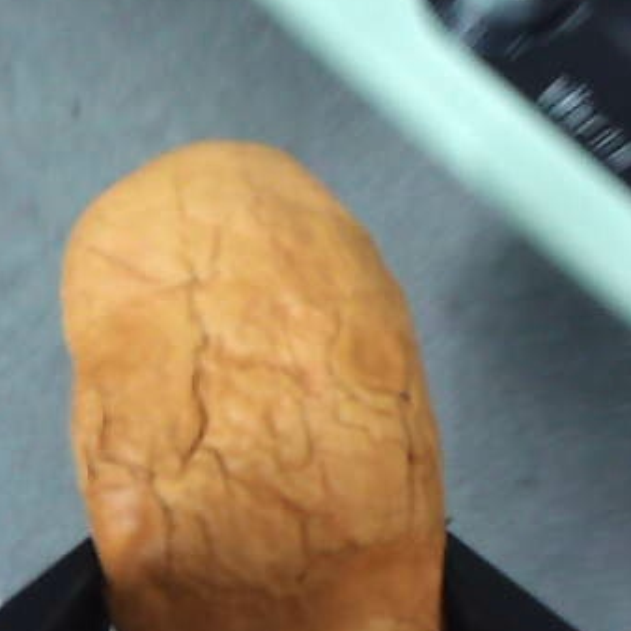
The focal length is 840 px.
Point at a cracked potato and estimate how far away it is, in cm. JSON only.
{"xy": [251, 454], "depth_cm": 10.3}
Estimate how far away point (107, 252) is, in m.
0.119
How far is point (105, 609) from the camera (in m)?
0.109
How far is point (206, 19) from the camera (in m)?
0.298
